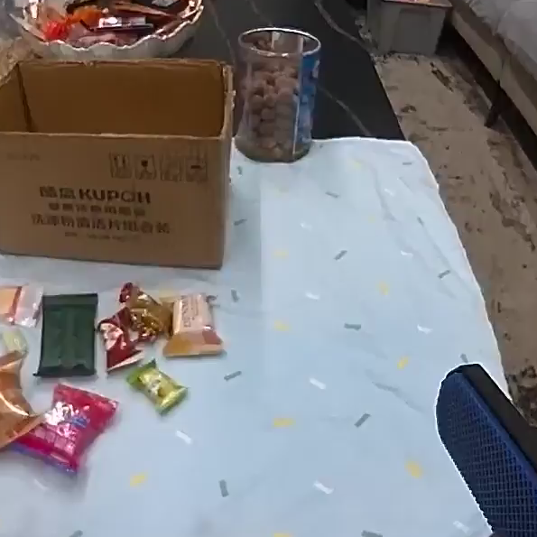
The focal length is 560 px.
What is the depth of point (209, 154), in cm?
44.6
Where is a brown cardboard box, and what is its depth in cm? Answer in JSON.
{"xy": [104, 161], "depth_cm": 45.6}
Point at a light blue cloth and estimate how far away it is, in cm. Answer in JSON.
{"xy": [300, 482], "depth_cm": 36.4}
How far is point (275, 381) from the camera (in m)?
0.436
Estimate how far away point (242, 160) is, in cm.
67.2
